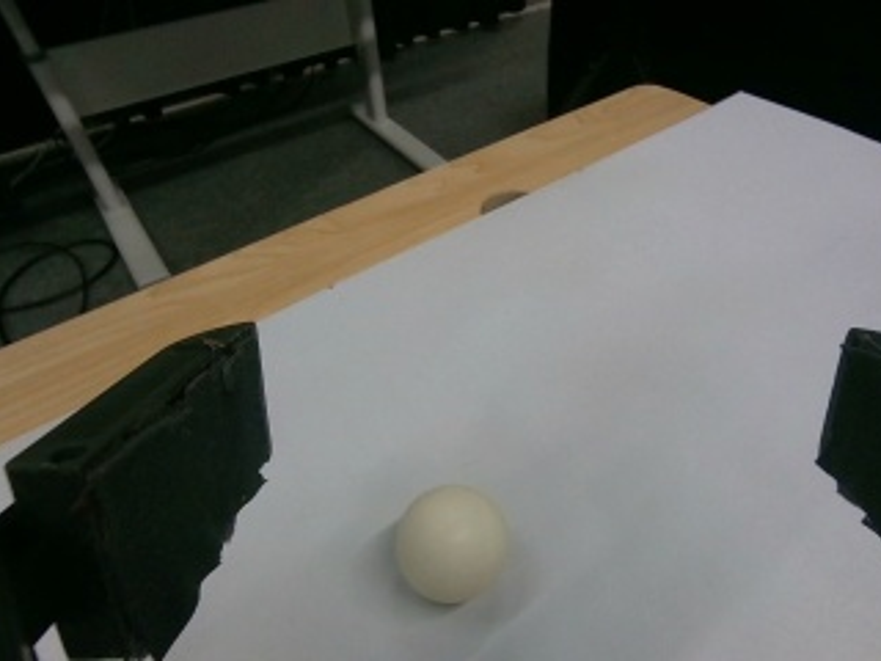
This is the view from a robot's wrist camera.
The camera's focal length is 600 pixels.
The white ping-pong ball measures 3.8 centimetres across.
The distance from the camera to the white ping-pong ball is 19.8 centimetres.
